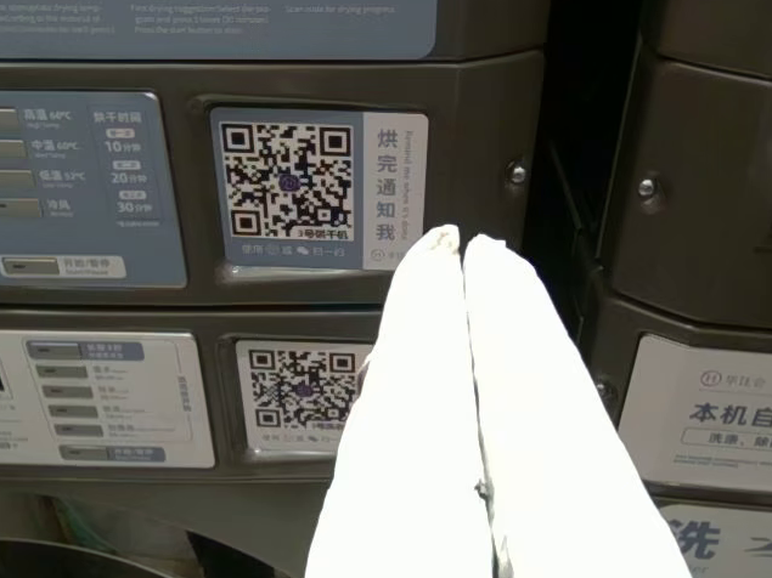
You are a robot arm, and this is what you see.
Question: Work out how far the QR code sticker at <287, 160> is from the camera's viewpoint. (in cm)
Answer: 37.8

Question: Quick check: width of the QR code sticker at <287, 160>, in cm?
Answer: 6.2

